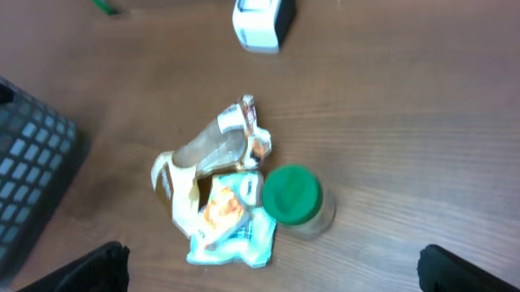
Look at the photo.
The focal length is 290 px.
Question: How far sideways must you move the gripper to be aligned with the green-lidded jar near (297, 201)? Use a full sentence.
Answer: The TCP must translate sideways to align with the green-lidded jar near (297, 201), by 0.017 m right.

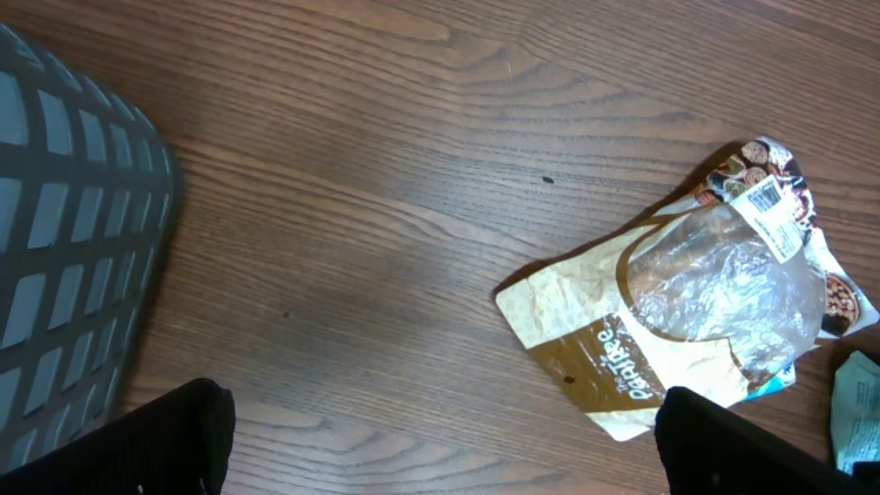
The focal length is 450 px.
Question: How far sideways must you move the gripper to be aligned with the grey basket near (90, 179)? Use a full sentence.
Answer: The TCP must translate sideways to align with the grey basket near (90, 179), by 0.145 m left.

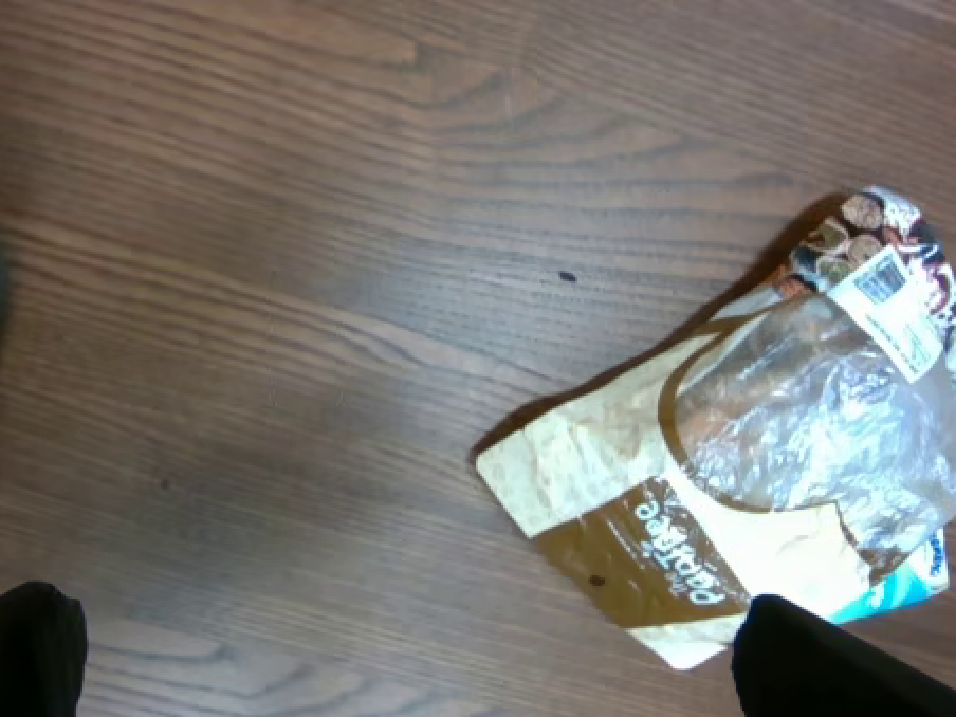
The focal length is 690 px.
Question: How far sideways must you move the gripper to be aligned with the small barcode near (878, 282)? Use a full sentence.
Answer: The TCP must translate sideways to align with the small barcode near (878, 282), by 0.200 m right.

